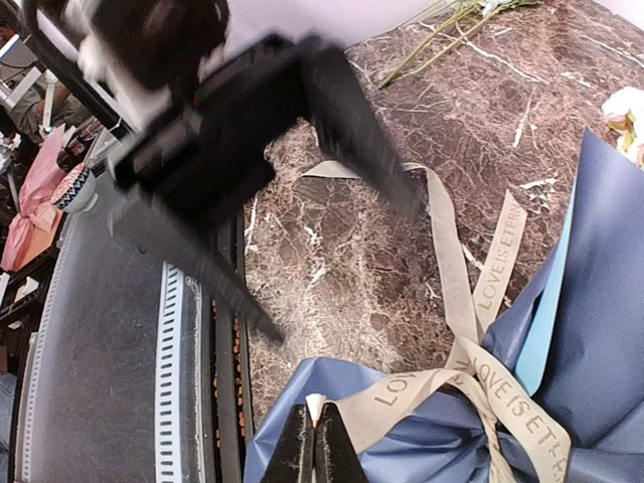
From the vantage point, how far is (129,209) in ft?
0.37

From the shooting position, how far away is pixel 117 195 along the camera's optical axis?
2.010 feet

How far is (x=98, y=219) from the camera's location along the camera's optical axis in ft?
1.97

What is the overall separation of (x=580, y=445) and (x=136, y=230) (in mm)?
235

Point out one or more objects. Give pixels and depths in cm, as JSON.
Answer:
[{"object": "ribbon", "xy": [403, 390], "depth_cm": 15.2}]

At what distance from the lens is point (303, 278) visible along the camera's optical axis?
33.7cm

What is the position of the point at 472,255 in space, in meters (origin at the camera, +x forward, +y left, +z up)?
(0.276, -0.138, -0.011)

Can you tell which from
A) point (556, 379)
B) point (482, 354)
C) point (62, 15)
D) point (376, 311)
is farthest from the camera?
point (376, 311)

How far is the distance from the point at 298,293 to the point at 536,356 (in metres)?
0.22

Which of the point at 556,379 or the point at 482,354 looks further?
the point at 482,354

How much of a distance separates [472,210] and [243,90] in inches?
9.76

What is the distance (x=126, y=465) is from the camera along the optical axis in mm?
293

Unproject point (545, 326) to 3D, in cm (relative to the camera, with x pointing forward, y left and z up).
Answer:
(15.0, -12.3, -4.4)

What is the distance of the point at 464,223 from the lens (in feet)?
0.97

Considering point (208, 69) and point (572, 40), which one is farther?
point (572, 40)

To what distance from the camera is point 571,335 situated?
0.469 ft

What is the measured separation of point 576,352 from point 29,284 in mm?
909

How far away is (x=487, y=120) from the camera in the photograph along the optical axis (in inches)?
13.53
